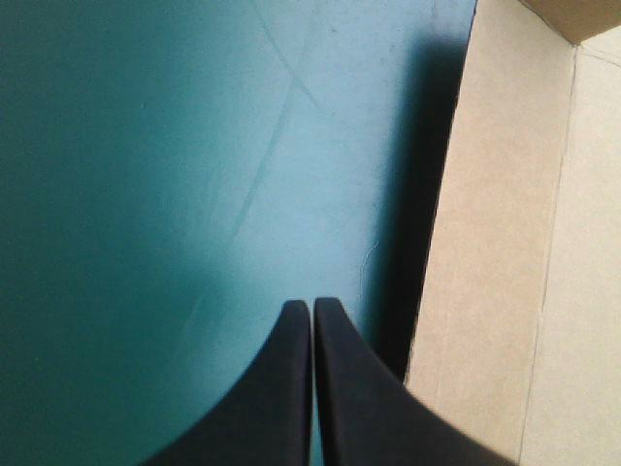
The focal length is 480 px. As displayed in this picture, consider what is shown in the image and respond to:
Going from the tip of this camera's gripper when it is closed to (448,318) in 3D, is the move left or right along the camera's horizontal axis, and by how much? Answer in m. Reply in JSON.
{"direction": "right", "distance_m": 0.072}

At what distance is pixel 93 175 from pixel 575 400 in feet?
0.969

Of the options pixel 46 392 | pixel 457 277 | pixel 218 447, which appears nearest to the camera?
pixel 218 447

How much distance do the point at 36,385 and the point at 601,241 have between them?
1.041ft

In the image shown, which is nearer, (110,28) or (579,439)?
(110,28)

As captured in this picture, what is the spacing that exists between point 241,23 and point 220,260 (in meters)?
0.122

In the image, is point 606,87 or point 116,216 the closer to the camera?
point 116,216

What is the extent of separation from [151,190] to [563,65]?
25.6 cm

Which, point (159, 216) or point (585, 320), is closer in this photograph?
point (159, 216)

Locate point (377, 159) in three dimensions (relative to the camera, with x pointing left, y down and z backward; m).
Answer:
(-0.039, -0.027, -0.266)

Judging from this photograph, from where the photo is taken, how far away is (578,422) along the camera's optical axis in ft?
0.940

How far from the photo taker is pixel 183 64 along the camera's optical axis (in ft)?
0.786

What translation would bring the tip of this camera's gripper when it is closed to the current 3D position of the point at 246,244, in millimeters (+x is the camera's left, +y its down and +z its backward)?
(32, -14, -121)

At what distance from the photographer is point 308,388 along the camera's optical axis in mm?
92

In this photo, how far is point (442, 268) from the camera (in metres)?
0.255

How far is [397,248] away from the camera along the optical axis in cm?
26.5

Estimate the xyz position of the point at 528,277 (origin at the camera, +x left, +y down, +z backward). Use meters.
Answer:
(-0.129, 0.040, -0.283)

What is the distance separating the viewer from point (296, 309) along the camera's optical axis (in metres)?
0.109

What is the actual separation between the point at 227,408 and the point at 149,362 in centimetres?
16.7

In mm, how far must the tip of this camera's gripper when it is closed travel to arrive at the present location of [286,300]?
126

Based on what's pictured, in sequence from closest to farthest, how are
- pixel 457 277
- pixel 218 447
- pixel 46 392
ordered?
pixel 218 447
pixel 46 392
pixel 457 277

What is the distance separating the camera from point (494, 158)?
11.14 inches

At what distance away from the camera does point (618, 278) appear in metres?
0.301

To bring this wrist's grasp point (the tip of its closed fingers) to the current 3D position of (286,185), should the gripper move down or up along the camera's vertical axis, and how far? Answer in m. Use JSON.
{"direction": "up", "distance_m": 0.044}

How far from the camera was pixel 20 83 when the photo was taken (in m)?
0.219

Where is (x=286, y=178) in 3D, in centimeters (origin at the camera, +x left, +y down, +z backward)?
(1.0, -1.6, -25.0)

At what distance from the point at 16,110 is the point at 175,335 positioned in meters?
0.125
